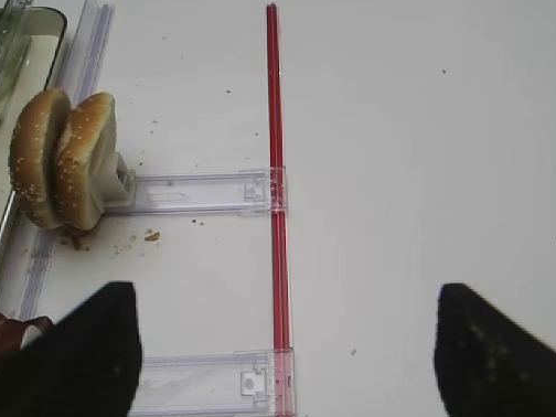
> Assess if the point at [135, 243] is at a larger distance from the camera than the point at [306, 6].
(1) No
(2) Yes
(1) No
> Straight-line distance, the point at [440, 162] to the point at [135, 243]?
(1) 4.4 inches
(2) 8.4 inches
(2) 8.4 inches
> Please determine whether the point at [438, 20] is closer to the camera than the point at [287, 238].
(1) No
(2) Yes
(1) No
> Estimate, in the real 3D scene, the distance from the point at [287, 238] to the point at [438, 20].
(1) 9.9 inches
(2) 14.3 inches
(1) 9.9 inches
